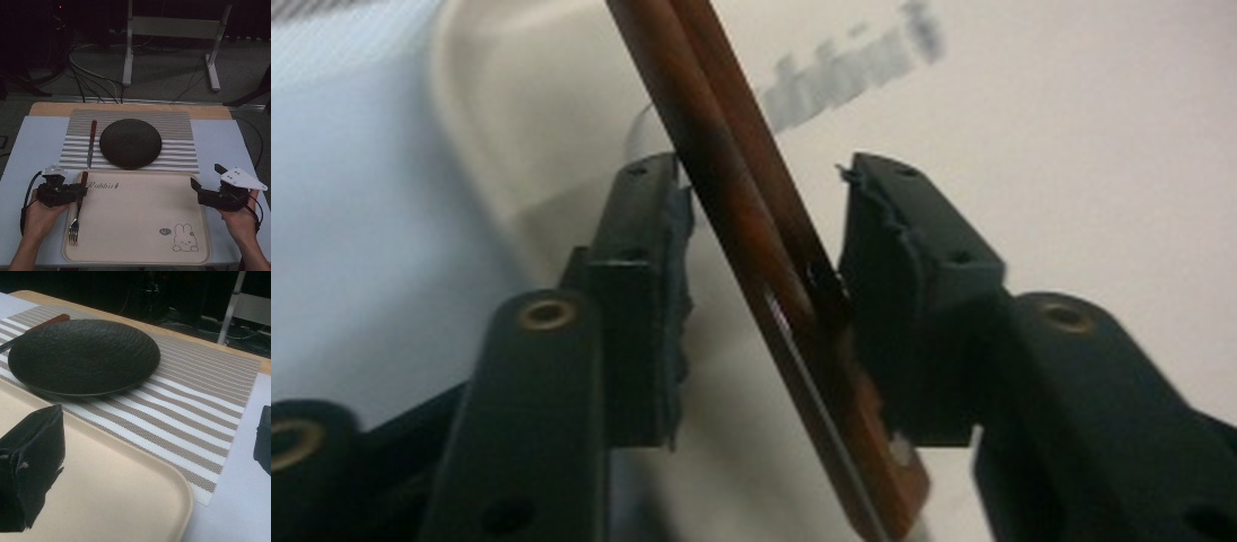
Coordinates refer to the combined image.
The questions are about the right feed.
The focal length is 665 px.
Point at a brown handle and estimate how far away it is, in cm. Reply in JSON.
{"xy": [729, 163], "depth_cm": 8.8}
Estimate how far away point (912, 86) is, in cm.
16.8
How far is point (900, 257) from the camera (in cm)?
8.0
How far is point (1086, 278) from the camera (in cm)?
15.9
